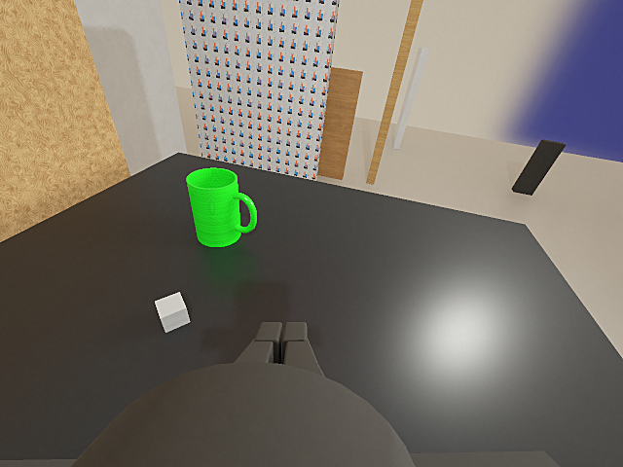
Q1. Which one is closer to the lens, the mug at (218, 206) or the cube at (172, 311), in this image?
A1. The cube.

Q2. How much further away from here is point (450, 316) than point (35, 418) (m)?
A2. ~0.137 m.

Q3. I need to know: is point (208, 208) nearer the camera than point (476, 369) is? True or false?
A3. False.

